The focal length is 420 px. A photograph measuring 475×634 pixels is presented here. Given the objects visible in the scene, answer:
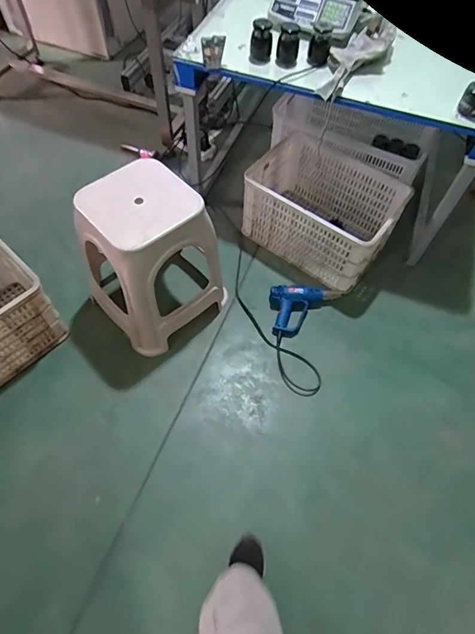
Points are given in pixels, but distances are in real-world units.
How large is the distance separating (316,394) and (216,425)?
34.5 centimetres

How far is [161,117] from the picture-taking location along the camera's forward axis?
1942 mm

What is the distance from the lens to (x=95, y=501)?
47.74 inches

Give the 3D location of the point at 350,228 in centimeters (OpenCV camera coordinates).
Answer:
(47.0, -36.6, 172.1)

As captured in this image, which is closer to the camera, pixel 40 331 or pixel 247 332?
pixel 40 331

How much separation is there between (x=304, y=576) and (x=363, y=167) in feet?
4.690

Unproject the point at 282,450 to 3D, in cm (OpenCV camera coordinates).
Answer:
(14.2, 42.0, 130.4)

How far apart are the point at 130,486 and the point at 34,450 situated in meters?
0.323

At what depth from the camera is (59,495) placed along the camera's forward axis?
1.226m

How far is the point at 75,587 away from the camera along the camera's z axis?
43.21 inches

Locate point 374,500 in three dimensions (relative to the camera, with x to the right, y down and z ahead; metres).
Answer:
(0.405, 0.542, 1.232)

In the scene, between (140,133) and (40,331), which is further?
(140,133)

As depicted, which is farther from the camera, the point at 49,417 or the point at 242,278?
the point at 242,278

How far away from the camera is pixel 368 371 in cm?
139.2

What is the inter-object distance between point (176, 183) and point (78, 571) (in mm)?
1098

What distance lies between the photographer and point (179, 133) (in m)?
1.975

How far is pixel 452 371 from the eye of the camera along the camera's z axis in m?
1.342

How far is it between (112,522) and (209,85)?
6.637 ft

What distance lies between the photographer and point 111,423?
130.4 centimetres

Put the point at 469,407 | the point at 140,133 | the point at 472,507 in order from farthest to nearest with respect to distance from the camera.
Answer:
the point at 140,133
the point at 469,407
the point at 472,507

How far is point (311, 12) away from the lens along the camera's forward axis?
1.350 metres

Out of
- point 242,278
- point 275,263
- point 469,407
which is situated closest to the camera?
point 469,407

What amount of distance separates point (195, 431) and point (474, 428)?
843 mm
